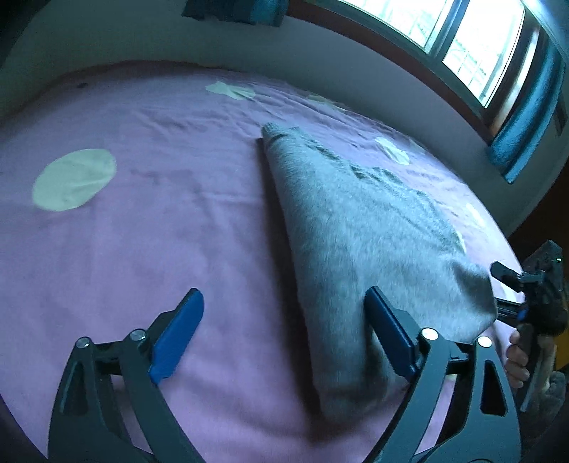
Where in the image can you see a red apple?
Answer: This photo doesn't show any red apple.
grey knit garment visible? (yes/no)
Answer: Yes
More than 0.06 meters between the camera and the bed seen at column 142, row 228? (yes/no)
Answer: Yes
